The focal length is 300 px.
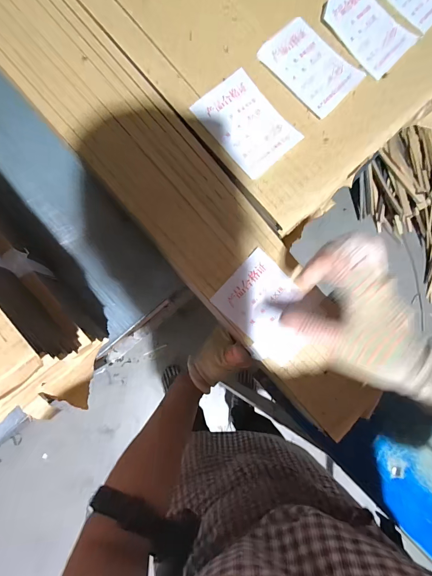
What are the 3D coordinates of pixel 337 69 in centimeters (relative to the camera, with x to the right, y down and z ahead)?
(14.2, -25.5, 35.3)

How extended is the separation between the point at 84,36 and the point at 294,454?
0.767m

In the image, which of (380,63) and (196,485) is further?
(196,485)

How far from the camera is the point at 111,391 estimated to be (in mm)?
1207

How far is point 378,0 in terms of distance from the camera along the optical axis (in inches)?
14.64

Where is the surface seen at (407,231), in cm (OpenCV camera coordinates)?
(93.3, -27.5, 145.4)

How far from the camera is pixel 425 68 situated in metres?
0.376

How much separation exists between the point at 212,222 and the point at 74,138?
0.166 metres

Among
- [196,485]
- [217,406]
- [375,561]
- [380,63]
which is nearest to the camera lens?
[375,561]

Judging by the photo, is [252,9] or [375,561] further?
[252,9]

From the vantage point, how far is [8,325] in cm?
21.2

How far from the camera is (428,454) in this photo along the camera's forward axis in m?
0.407

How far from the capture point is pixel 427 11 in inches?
14.97

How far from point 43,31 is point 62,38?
0.068 feet

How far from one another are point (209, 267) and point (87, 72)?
24.2 centimetres

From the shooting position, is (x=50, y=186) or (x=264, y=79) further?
(x=50, y=186)

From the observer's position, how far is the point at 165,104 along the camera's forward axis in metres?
0.327

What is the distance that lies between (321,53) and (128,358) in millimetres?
1132

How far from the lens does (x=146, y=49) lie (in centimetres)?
33.2

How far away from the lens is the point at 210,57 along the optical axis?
0.338 m

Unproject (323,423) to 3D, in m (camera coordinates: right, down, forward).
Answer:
(0.113, 0.143, 0.311)

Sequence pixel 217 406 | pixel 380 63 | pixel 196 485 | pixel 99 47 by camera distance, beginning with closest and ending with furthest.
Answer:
1. pixel 99 47
2. pixel 380 63
3. pixel 196 485
4. pixel 217 406

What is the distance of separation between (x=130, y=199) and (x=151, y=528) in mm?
360
